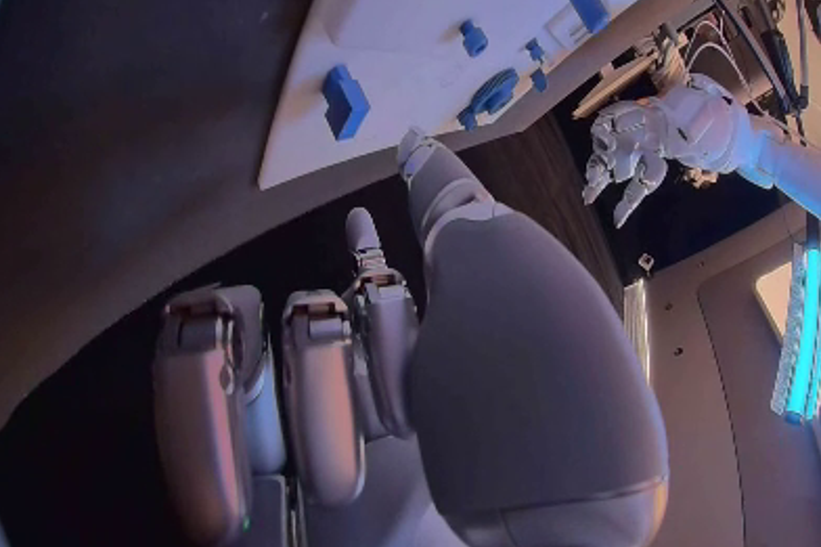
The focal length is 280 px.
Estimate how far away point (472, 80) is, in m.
0.254
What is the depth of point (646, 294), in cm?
235.3
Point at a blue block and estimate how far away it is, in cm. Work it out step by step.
Location: (348, 105)
Opposite edges: (329, 75), (357, 131)
Size in the image = √((357 − 329)² + (131 − 75)²) = 63 px
Actual size ≈ 2.9 cm
Distance from the camera = focal length × actual size / size in the image = 280 × 2.9 / 63 = 12.9 cm
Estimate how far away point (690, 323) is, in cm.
167.2
